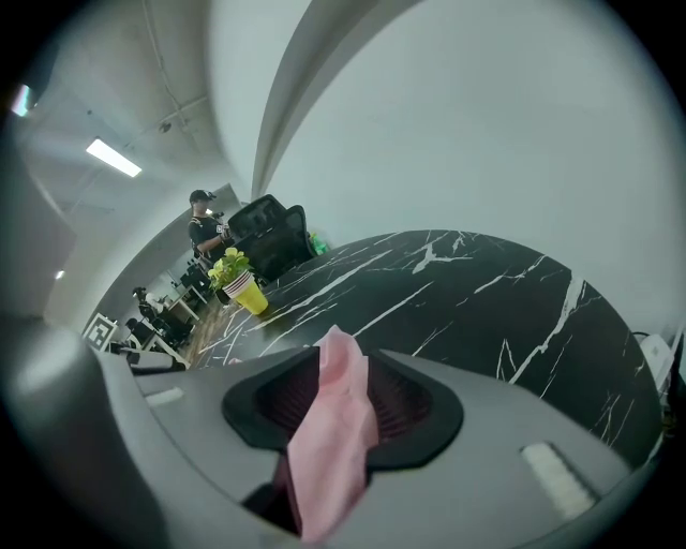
1. Point (226, 287) and point (332, 224): which of them is farther from the lens?
point (332, 224)
2. What's nearer the camera in this picture, point (218, 317) or point (367, 291)?
point (367, 291)
3. Which one is more distant from the lens: point (258, 160) or point (283, 271)?
point (258, 160)
4. Quick check: how far is point (226, 287) from point (229, 138), in feet?
8.1
